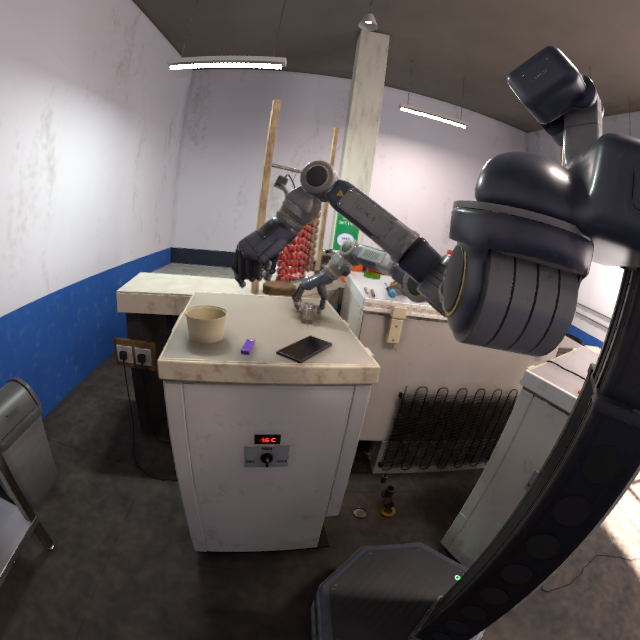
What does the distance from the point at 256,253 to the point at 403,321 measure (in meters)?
0.78

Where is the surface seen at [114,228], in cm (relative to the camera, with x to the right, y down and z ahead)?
(-153.7, -68.4, 204.1)

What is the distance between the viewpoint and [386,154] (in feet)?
10.05

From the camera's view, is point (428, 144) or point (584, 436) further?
point (428, 144)

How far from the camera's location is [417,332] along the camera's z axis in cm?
122.5

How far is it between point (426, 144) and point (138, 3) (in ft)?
9.93

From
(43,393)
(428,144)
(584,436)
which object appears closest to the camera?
(584,436)

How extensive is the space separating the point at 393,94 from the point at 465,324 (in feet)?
11.83

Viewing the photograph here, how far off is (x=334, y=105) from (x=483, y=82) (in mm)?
1517

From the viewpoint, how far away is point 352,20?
5.357 ft

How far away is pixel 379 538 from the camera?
1.13 meters

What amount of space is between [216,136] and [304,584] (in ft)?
11.93

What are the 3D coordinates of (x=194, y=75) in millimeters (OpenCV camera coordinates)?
(-1351, -2633, 2639)

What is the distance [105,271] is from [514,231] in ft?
8.25

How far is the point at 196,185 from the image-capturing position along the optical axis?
306.7cm

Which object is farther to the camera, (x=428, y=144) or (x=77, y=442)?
(x=428, y=144)

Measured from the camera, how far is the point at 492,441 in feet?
4.68

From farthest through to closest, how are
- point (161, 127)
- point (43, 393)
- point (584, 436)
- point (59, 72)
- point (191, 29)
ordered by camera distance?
point (161, 127) → point (191, 29) → point (43, 393) → point (59, 72) → point (584, 436)

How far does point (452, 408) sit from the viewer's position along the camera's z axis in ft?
4.46

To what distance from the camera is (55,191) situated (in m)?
1.29

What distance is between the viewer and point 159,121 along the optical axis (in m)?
2.31

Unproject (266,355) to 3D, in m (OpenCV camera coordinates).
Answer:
(-0.126, 0.084, 0.760)
